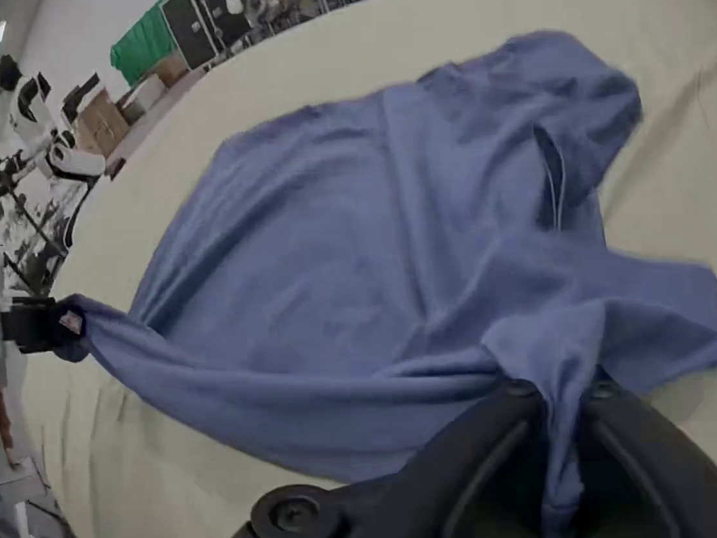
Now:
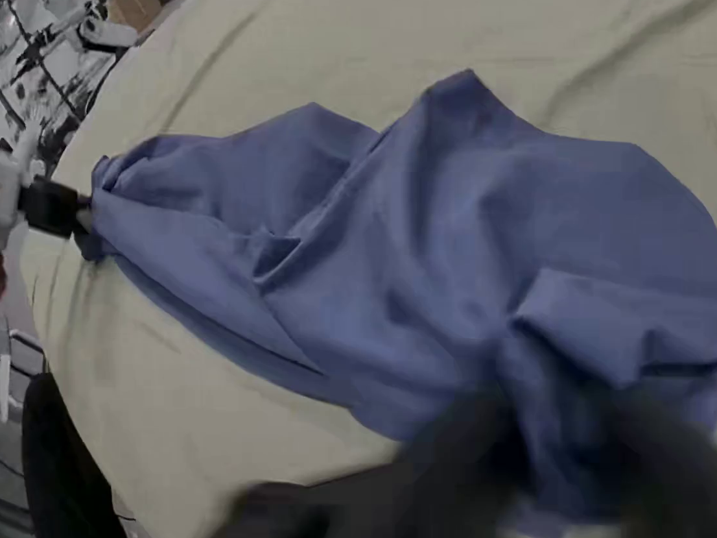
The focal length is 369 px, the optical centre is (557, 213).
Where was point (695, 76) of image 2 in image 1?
[682, 226]
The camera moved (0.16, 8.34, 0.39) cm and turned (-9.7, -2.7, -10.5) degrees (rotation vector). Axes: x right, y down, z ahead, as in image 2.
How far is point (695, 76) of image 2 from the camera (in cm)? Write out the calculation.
Match in image 1: (682, 226)
Lens distortion: too large to triangulate
Depth by eye: about 24.7 cm
